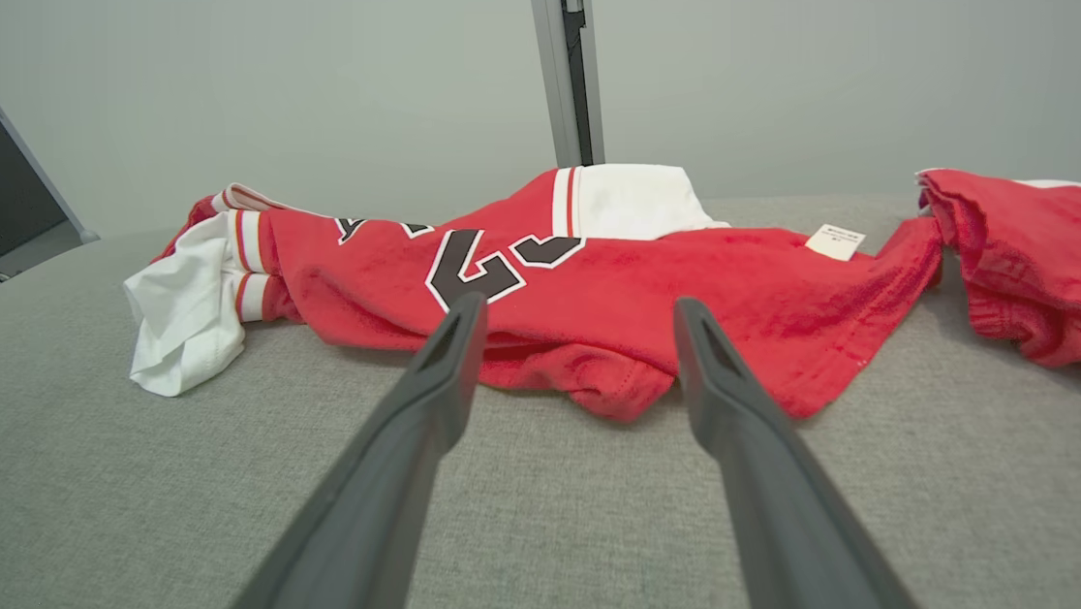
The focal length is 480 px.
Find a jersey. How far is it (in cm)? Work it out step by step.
Location: (581, 253)
Opposite edges: (129, 293), (919, 293)
Apparent span = 919 - 129 = 790 px
Actual span ~ 41.4 cm
Depth = focal length * actual span / apparent span = 480 * 41.4 / 790 = 25.2 cm
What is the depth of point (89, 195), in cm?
85.5
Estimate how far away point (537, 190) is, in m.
0.333
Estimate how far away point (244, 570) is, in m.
0.169
